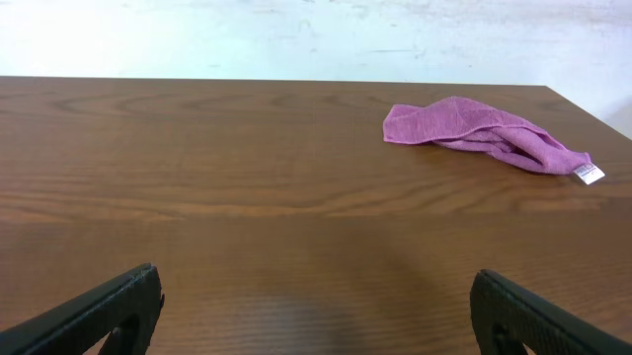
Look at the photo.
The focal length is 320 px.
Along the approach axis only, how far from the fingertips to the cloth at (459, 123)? 0.344 m
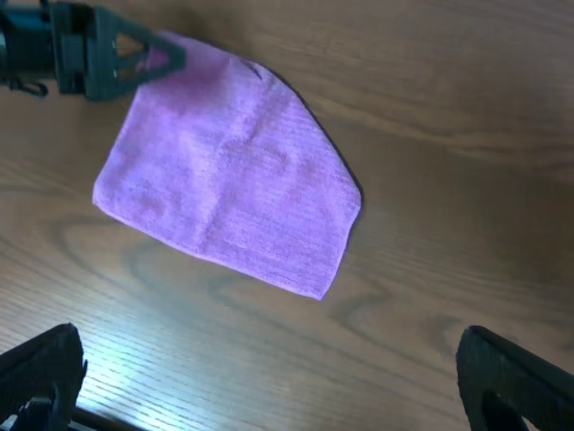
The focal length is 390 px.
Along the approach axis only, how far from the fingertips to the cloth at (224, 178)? 0.340 m
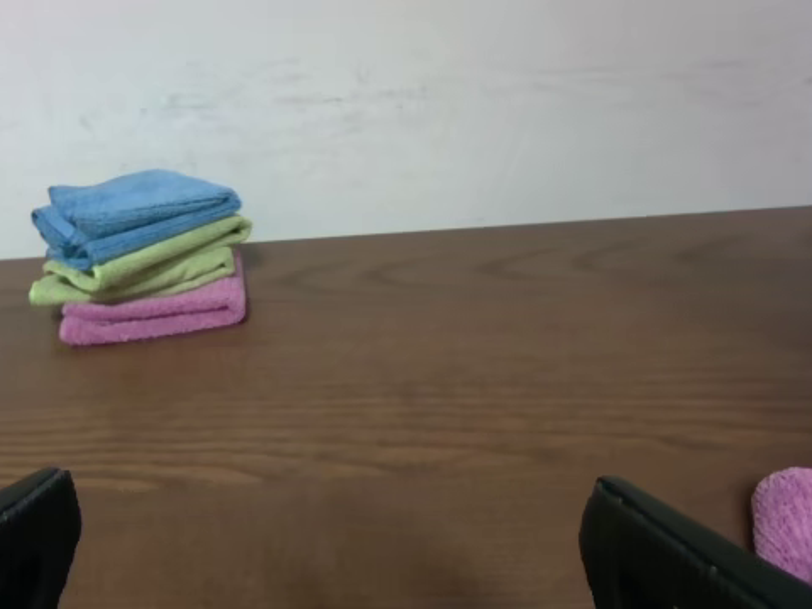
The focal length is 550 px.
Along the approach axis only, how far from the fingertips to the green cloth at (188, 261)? 0.380 m
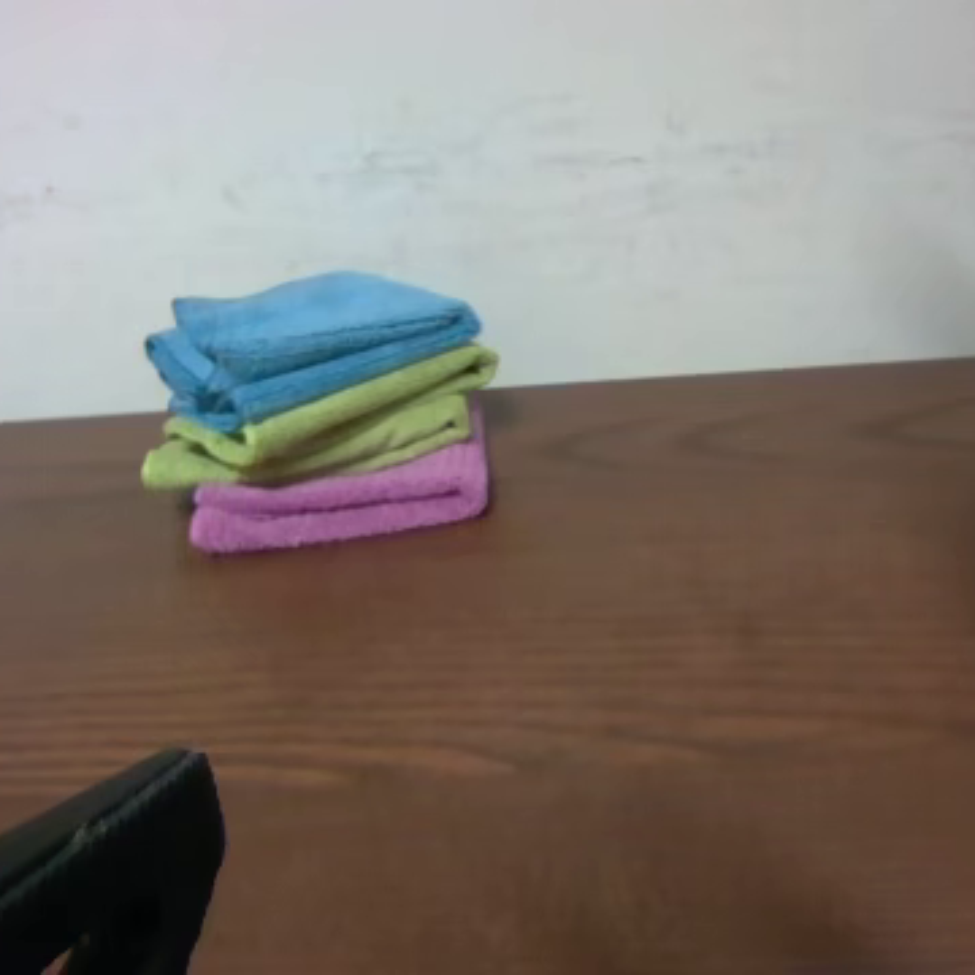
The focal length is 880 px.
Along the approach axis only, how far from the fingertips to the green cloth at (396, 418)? 0.380 m
